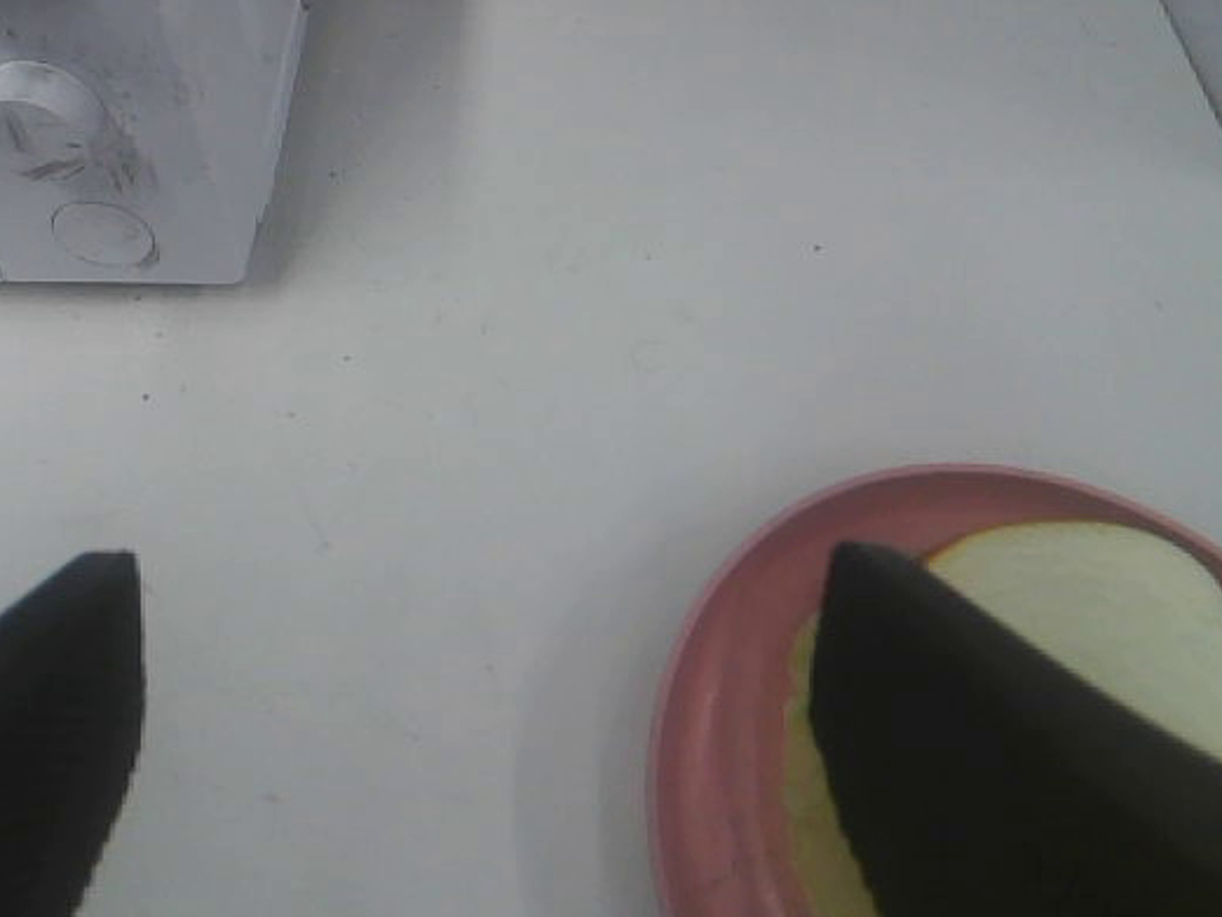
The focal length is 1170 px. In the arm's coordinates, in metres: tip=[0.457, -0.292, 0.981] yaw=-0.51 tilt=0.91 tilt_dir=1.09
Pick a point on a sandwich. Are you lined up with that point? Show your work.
Sandwich: at (1110, 601)
Spot straight below the gripper: (484, 895)
Gap right in the picture: about 0.173 m
Gap up in the picture: about 0.068 m
Picture right, in the arm's axes = (cos(yaw), sin(yaw)) = (cos(-0.51), sin(-0.51)) = (0.873, -0.488)
Picture up, in the arm's axes = (-sin(yaw), cos(yaw)) = (0.488, 0.873)
Move = gap right * picture right + gap up * picture up = 0.173 * (0.873, -0.488) + 0.068 * (0.488, 0.873) = (0.184, -0.025) m
New position = tip + move = (0.457, -0.292) + (0.184, -0.025) = (0.641, -0.317) m
Length of the move = sqrt(0.184^2 + (-0.025)^2) = 0.186 m
Lined up (within 0.02 m)? 0.186 >= 0.02, so no
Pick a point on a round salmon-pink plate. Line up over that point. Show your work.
Round salmon-pink plate: at (714, 711)
Spot straight below the gripper: (484, 895)
Gap right in the picture: about 0.068 m
Gap up in the picture: about 0.047 m
Picture right, in the arm's axes = (cos(yaw), sin(yaw)) = (cos(-0.51), sin(-0.51)) = (0.873, -0.488)
Picture up, in the arm's axes = (-sin(yaw), cos(yaw)) = (0.488, 0.873)
Move = gap right * picture right + gap up * picture up = 0.068 * (0.873, -0.488) + 0.047 * (0.488, 0.873) = (0.082, 0.008) m
New position = tip + move = (0.457, -0.292) + (0.082, 0.008) = (0.539, -0.284) m
Length of the move = sqrt(0.082^2 + 0.008^2) = 0.082 m
Lined up to begin with (within 0.02 m)? 0.082 >= 0.02, so no
